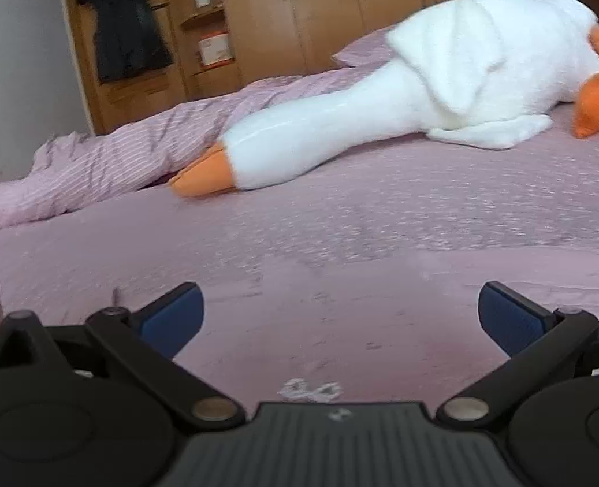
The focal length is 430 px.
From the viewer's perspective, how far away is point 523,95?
2.082ft

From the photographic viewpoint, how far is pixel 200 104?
0.97 m

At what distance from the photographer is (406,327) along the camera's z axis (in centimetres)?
26.2

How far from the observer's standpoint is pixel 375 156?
687 millimetres

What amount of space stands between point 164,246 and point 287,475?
51.1 cm

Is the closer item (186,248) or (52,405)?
(52,405)

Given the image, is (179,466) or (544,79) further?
(544,79)

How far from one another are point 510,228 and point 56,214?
91.2cm

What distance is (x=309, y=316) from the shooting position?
0.989ft

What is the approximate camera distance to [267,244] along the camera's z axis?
459 millimetres

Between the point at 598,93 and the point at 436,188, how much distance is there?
29.8 cm

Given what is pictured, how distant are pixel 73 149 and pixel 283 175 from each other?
0.86 metres

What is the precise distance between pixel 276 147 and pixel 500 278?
447 millimetres

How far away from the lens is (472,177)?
48.6cm

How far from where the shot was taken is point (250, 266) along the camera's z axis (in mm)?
418

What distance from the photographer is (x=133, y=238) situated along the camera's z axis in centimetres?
59.2

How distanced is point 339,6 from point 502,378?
2.64 metres

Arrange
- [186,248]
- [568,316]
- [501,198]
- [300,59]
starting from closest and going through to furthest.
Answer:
[568,316]
[501,198]
[186,248]
[300,59]

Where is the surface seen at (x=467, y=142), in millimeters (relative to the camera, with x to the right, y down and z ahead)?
(257, -152, 612)

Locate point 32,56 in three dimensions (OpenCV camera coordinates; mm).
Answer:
(-1959, -1238, 2443)

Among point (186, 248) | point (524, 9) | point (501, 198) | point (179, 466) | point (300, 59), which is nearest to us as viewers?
point (179, 466)

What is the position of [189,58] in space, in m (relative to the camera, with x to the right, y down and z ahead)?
(-0.849, -1.350, 2.945)

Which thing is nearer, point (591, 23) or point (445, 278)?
point (445, 278)
